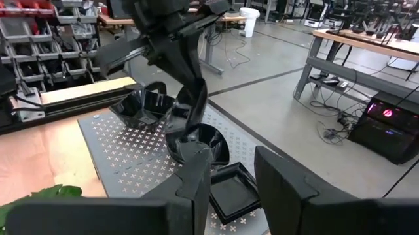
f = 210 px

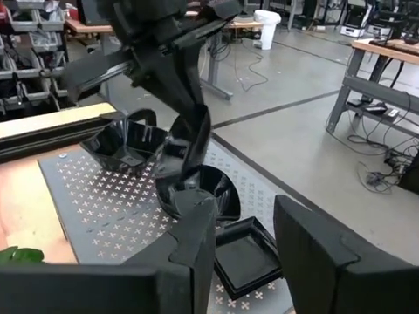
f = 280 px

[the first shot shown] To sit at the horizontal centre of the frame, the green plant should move right.
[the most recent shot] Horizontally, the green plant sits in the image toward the left.
